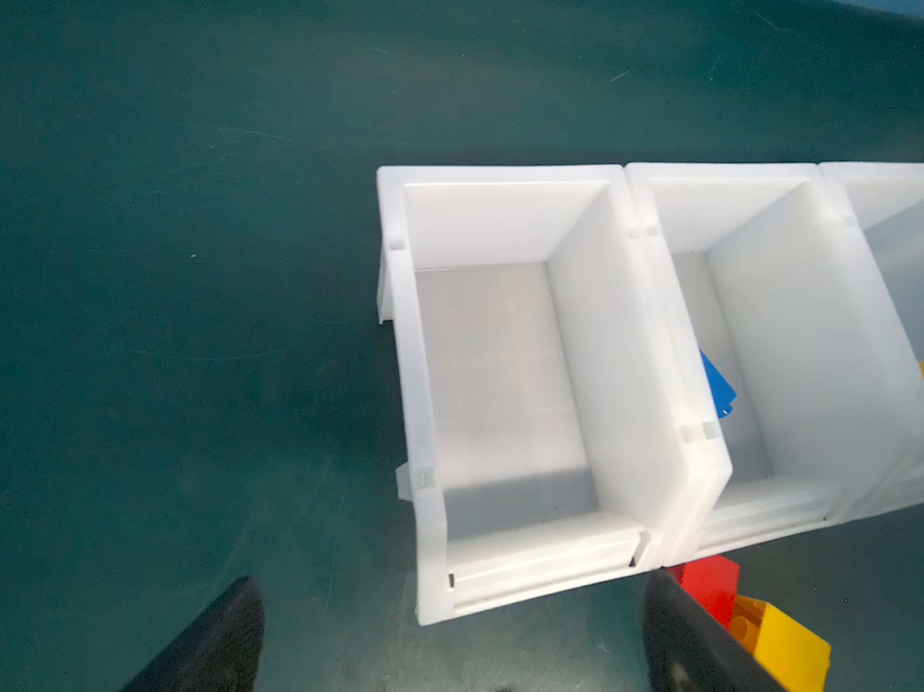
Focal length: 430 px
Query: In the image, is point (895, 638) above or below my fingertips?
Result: Below
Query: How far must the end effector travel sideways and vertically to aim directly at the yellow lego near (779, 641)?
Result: Right: 162 millimeters and down: 132 millimeters
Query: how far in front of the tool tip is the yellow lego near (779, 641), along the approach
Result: 62 millimeters
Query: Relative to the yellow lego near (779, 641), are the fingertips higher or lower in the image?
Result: Higher
